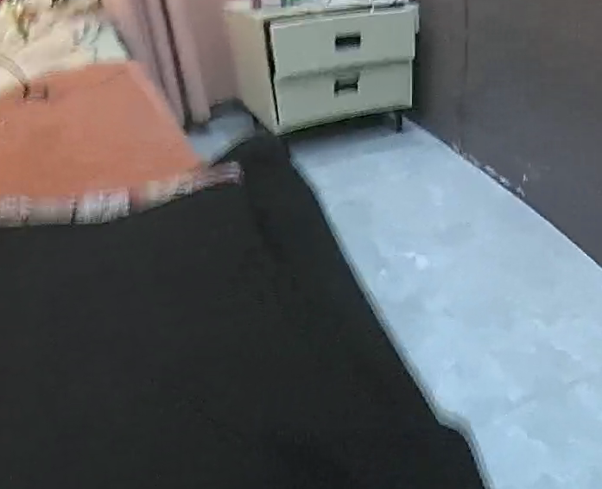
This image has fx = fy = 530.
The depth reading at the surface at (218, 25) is 1.67 m.
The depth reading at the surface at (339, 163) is 1.59 m.
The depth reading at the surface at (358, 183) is 1.48 m.
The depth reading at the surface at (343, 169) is 1.55 m.
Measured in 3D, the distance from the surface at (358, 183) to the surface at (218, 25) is 0.71 m.
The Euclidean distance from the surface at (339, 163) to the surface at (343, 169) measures 0.05 m.
